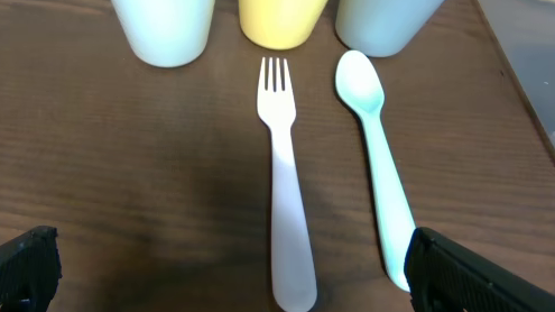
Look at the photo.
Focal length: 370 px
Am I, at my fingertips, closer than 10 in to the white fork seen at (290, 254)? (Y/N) Y
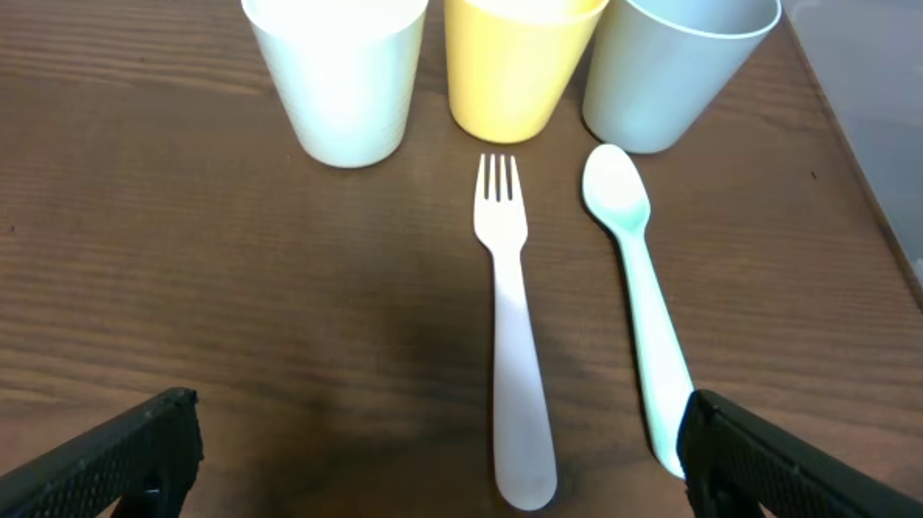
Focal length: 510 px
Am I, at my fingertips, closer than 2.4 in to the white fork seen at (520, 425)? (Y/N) N
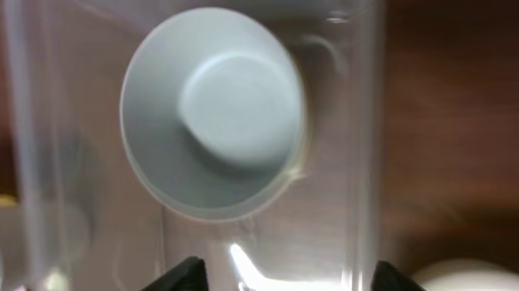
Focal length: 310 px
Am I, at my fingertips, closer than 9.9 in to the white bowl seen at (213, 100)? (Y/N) Y
